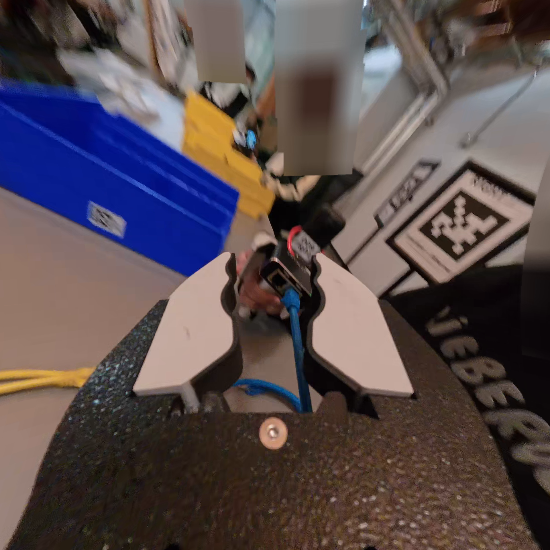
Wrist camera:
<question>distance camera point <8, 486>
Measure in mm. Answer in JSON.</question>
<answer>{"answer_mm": 141}</answer>
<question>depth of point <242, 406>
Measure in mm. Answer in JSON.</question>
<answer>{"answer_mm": 262}</answer>
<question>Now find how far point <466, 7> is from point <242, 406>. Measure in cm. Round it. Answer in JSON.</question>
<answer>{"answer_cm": 420}</answer>
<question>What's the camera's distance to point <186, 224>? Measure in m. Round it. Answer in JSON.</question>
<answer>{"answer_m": 0.30}</answer>
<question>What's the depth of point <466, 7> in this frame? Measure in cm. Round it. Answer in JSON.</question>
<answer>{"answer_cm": 242}</answer>
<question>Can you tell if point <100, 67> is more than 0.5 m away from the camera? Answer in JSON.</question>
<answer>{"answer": true}</answer>
